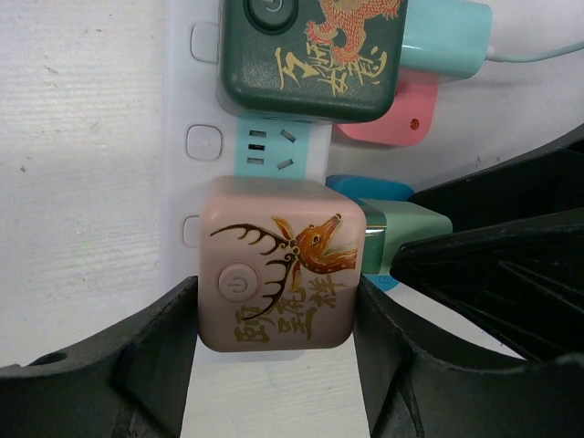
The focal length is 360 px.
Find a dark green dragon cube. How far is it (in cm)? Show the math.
Location: (310, 55)
Edge pixels: (217, 61), (399, 61)
Apparent size = 399 - 217 = 182 px
Real size ~ 5.6 cm
Distance from the camera = focal length * real size / apparent size = 360 * 5.6 / 182 = 11.1 cm
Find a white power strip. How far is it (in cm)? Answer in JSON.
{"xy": [205, 92], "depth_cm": 15.1}
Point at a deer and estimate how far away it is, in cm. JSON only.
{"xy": [318, 249], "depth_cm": 11.7}
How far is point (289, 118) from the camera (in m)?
0.121
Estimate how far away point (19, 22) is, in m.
0.157
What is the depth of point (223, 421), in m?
0.228
